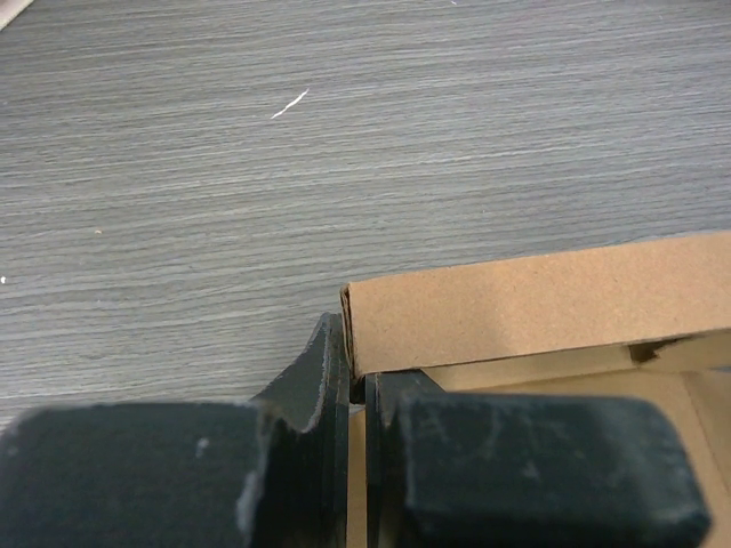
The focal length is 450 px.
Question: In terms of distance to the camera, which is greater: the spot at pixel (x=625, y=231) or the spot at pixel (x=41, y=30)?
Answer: The spot at pixel (x=41, y=30).

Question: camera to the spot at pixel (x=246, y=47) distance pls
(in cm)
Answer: Roughly 25 centimeters.

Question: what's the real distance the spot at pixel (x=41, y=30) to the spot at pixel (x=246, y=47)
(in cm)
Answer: Roughly 12 centimeters.

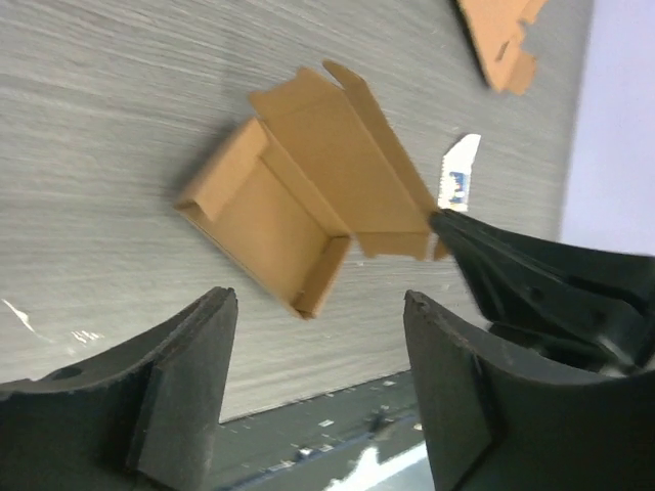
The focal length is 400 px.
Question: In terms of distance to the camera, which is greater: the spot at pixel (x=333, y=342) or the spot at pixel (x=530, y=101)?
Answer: The spot at pixel (x=530, y=101).

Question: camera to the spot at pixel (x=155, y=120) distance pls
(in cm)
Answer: Roughly 26 centimeters.

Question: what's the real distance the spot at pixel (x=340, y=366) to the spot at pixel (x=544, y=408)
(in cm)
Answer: Roughly 36 centimeters.

